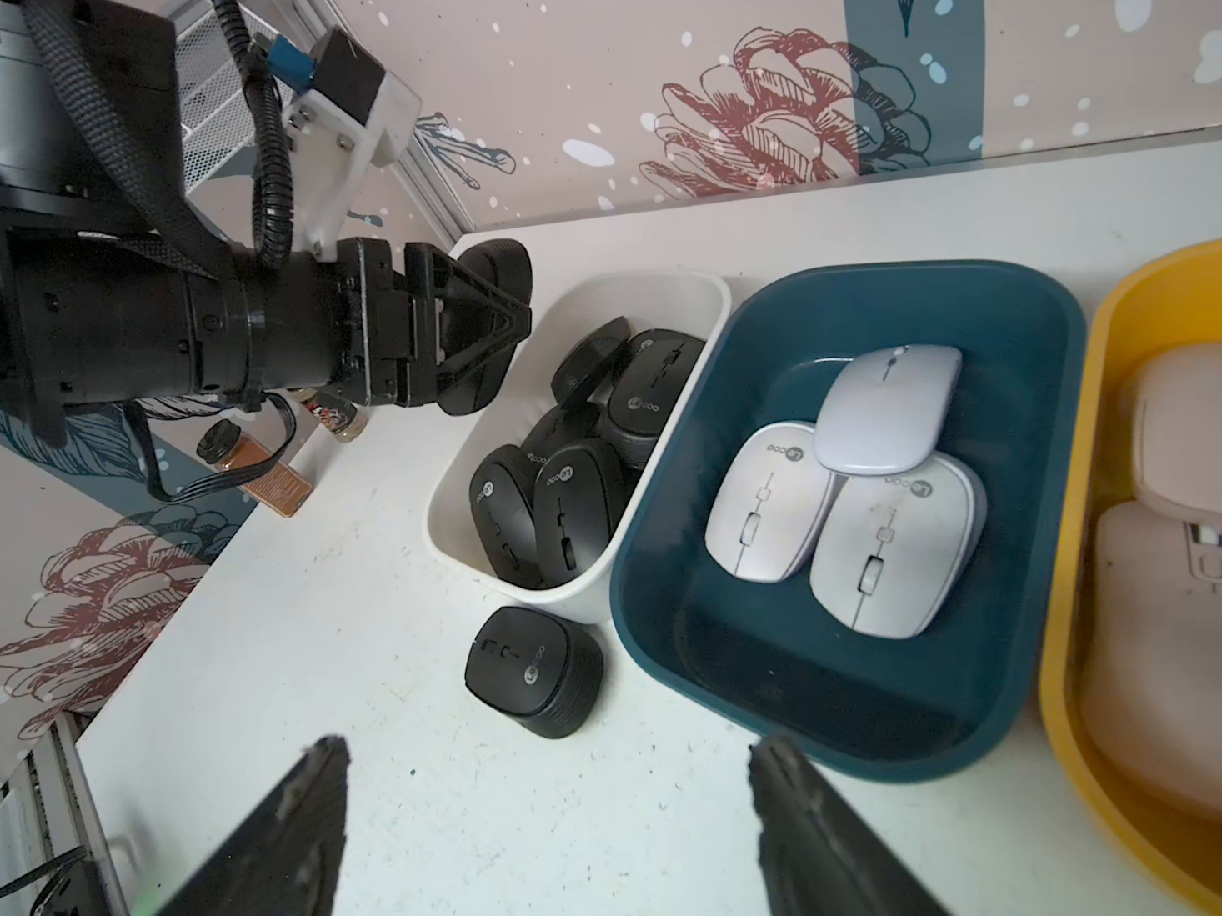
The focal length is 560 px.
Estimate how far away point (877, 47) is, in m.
0.430
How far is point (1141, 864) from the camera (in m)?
0.152
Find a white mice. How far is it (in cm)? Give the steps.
Pixel: (902, 527)
Edges: (852, 628), (939, 453)
Size in the image = √((939 - 852)² + (628 - 453)²) = 195 px
True size ≈ 9.0 cm
Distance from the camera = focal length × true size / size in the image = 560 × 9.0 / 195 = 25.8 cm
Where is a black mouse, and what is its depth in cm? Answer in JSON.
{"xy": [502, 478], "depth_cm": 38.1}
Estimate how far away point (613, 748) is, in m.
0.302
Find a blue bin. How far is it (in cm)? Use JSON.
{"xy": [897, 711], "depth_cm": 24.7}
